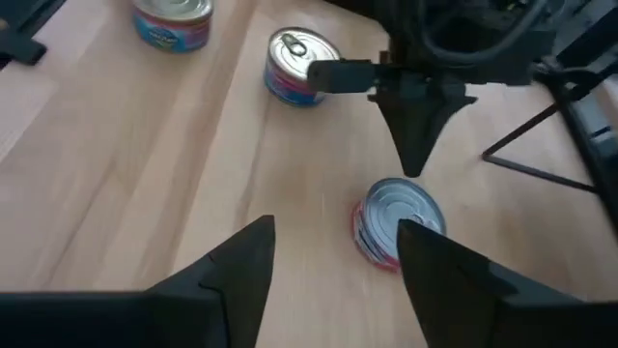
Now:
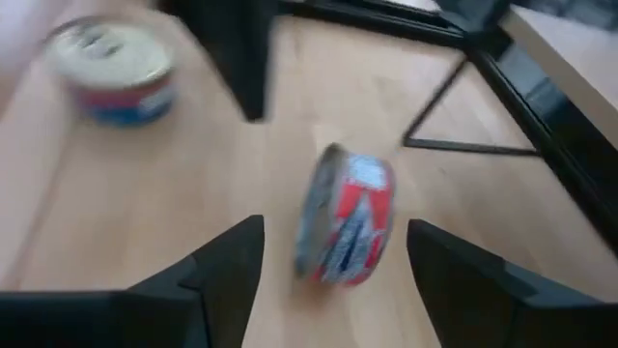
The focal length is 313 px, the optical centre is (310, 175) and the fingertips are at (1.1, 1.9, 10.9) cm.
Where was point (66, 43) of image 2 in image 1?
[279, 41]
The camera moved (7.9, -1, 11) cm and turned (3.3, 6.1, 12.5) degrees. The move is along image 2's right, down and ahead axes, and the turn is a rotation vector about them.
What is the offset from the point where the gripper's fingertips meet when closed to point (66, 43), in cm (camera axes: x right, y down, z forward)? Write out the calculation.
Same point in image 1: (279, 41)
Lens distortion: small
Corrected for the turn = (279, 41) rotated by (-3.3, -6.1, -12.5) degrees = (220, 73)
Shift in x = 220 - 66 = 154 px
Pixels from centre = 220 - 310 = -90 px
Depth = (focal length * move right - pixels from centre * move ahead) / shift = (313 * 7.9 - (-90) * 11) / 154 = (2472.7 - (-990)) / 154 = 3462.7 / 154 = 22.5 cm
Right of the camera: about -17.8 cm
Down from the camera: about -9.6 cm
Offset = (right, down, depth) - fingertips = (-17.8, -9.6, 22.5) - (1.1, 1.9, 10.9) = (-18.9, -11.5, 11.6) cm
Between the fingers? no
